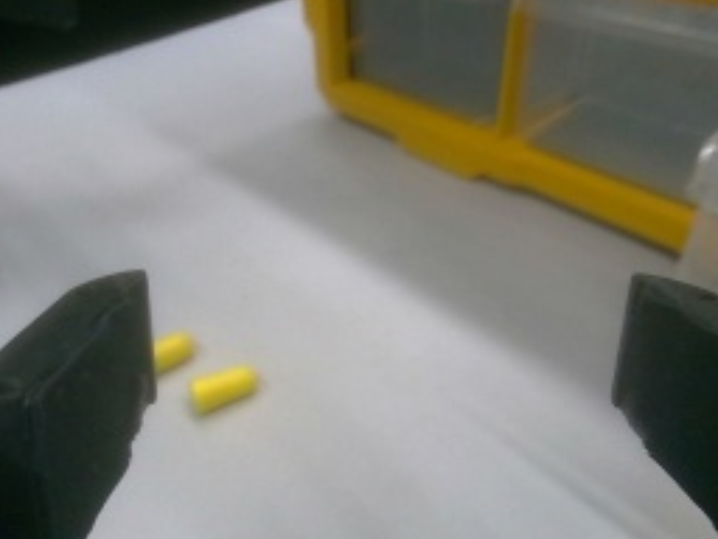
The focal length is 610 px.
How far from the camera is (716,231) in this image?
0.16 metres

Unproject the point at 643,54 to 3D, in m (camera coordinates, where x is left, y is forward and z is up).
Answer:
(-0.116, 0.253, 0.088)

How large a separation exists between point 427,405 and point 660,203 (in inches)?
5.41

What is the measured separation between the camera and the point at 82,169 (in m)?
0.36

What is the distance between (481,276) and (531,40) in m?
0.11

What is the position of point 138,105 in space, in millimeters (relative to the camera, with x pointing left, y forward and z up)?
(158, 426, 117)

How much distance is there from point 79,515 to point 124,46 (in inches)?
21.61

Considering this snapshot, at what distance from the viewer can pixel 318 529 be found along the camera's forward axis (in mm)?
185

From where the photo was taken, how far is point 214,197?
33.1cm

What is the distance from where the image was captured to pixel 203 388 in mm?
214

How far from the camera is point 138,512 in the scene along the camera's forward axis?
0.19 metres

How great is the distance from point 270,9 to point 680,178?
1.440 ft

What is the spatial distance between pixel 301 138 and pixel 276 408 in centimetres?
20.5

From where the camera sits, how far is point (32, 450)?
6.2 cm

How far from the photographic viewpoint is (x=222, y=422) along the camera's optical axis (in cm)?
21.6

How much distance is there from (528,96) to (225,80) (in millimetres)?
247

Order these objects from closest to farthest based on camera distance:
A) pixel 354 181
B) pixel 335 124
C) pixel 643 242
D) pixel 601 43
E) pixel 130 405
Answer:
pixel 130 405
pixel 601 43
pixel 643 242
pixel 354 181
pixel 335 124

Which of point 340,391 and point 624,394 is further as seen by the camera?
point 340,391

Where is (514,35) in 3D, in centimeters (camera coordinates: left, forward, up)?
(-7.1, 28.3, 10.8)

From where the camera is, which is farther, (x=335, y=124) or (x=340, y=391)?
(x=335, y=124)

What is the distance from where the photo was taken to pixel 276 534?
184 millimetres

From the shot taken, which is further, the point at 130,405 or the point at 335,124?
the point at 335,124

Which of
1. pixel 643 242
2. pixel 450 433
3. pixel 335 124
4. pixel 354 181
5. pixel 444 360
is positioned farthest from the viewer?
pixel 335 124
